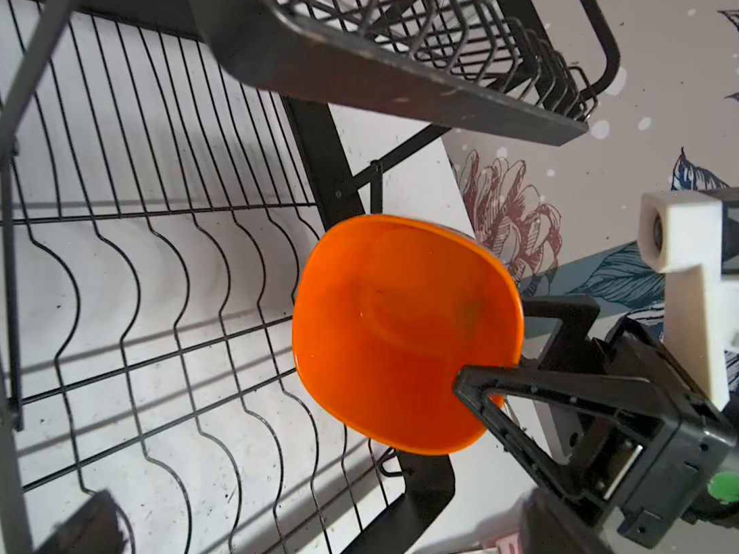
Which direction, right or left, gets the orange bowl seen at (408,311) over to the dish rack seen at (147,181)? left
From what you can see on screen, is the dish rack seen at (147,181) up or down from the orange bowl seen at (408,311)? up
